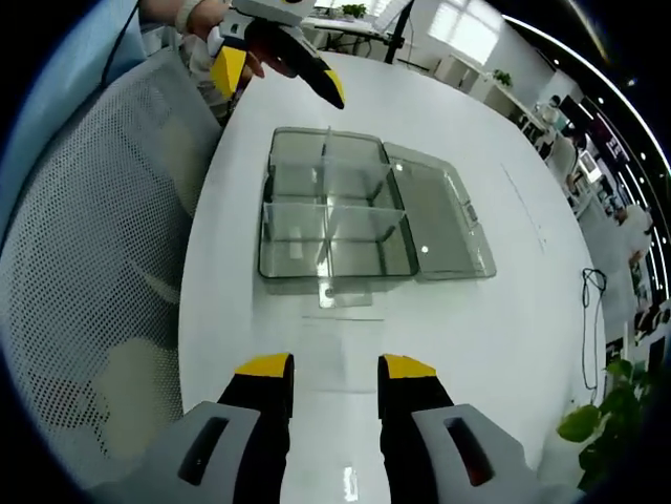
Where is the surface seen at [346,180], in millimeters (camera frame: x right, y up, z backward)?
(10, 75, -209)

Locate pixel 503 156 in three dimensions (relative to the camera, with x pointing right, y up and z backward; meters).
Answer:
(0.440, 0.262, -0.416)

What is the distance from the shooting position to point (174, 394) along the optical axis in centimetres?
12.7

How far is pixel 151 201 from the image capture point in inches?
6.82

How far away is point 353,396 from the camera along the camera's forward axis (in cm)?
15.3

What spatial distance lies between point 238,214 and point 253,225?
0.02 metres

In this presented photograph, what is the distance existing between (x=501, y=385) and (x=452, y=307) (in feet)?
0.42

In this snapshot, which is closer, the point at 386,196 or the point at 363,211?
the point at 363,211

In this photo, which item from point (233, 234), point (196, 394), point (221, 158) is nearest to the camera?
point (196, 394)

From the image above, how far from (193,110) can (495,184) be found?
511mm

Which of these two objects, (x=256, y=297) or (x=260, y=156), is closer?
(x=256, y=297)

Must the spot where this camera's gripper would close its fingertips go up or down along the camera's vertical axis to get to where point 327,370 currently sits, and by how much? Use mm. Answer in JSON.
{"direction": "down", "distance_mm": 28}

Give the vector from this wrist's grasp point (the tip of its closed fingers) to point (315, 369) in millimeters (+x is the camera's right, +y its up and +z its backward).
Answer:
(-21, -26, -32)

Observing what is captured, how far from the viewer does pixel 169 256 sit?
0.608 feet

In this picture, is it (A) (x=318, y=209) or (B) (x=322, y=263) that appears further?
(B) (x=322, y=263)

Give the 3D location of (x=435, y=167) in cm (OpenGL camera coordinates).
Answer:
(12.9, 11.6, -25.2)

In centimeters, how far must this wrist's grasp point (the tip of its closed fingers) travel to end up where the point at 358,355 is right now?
4.9

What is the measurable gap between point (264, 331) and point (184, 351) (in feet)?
0.24

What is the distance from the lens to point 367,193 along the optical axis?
9.04 inches

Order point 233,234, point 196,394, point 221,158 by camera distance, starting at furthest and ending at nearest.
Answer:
point 221,158
point 233,234
point 196,394

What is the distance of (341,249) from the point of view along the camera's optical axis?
204mm

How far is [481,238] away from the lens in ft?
0.70

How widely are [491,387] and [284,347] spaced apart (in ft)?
0.75

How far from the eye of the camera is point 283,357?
0.322 feet

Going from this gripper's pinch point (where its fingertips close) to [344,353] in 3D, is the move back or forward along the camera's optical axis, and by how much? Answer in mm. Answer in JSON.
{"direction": "forward", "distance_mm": 42}

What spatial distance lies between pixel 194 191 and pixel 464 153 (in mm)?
461

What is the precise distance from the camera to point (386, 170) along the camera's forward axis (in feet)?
0.64
